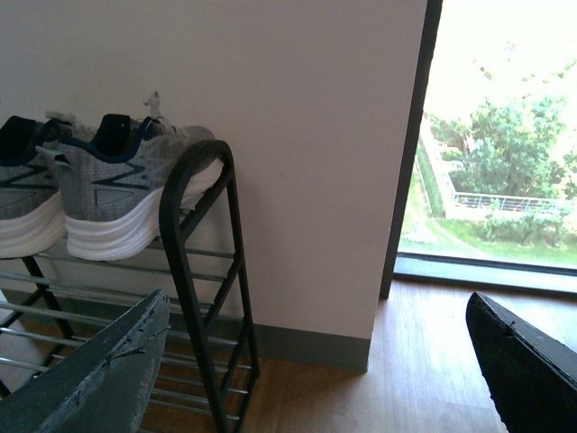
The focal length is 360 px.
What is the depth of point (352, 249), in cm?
62.0
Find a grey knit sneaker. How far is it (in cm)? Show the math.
Pixel: (113, 176)
Endpoints: (120, 115), (152, 238)
Span in pixels = sqrt((152 - 120)**2 + (238 - 115)**2) = 127 px
Actual span ~ 12.9 cm
Depth = focal length * actual span / span in pixels = 360 * 12.9 / 127 = 36.6 cm
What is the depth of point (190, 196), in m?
0.406
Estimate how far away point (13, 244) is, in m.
0.374
